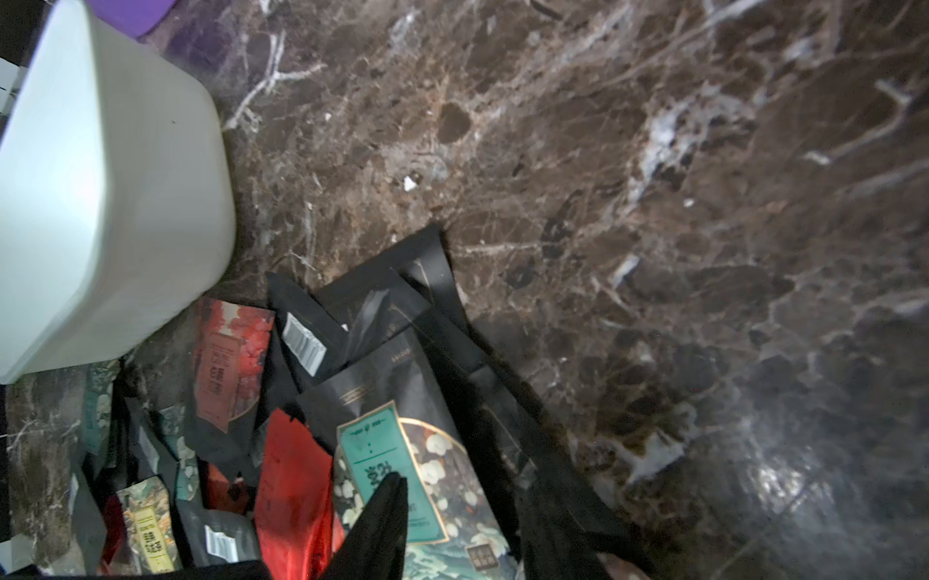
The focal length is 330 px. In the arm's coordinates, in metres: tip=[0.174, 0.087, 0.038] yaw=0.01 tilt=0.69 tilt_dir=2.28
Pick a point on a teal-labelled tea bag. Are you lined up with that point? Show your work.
Teal-labelled tea bag: at (382, 451)
Spot straight below the gripper: (496, 449)
Gap right in the image ≈ -0.041 m
Gap up in the image ≈ -0.004 m
Image right, in the arm's axes = (cos(yaw), sin(yaw)) = (cos(0.01), sin(0.01)) = (1.000, 0.010)
Image up, in the arm's axes = (-sin(yaw), cos(yaw)) = (-0.010, 1.000)
Move = gap right * image right + gap up * image up = -0.041 * (1.000, 0.010) + (-0.004) * (-0.010, 1.000) = (-0.041, -0.004) m
Target = tip + move = (0.174, 0.087) + (-0.041, -0.004) = (0.133, 0.083) m
Distance to move = sqrt((-0.041)^2 + (-0.004)^2) = 0.041 m
Lined up (within 0.02 m)? 0.041 >= 0.02, so no
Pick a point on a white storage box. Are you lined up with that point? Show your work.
White storage box: at (100, 202)
Spot straight below the gripper: (496, 449)
Gap right in the image ≈ -0.161 m
Gap up in the image ≈ 0.091 m
Image right, in the arm's axes = (cos(yaw), sin(yaw)) = (cos(0.01), sin(0.01)) = (1.000, 0.010)
Image up, in the arm's axes = (-sin(yaw), cos(yaw)) = (-0.010, 1.000)
Move = gap right * image right + gap up * image up = -0.161 * (1.000, 0.010) + 0.091 * (-0.010, 1.000) = (-0.162, 0.089) m
Target = tip + move = (0.174, 0.087) + (-0.162, 0.089) = (0.012, 0.176) m
Distance to move = sqrt((-0.162)^2 + 0.089^2) = 0.185 m
Lined up (within 0.02 m)? 0.185 >= 0.02, so no
